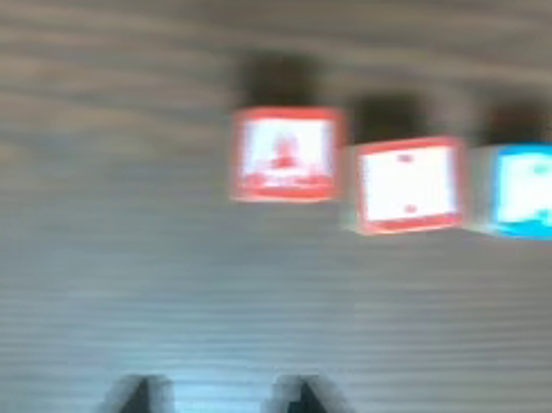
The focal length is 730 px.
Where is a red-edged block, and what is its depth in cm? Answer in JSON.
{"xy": [288, 138], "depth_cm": 23.8}
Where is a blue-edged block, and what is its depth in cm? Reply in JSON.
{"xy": [548, 178], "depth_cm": 23.9}
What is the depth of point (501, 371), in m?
0.27
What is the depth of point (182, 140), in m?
0.27
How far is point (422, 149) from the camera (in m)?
0.24
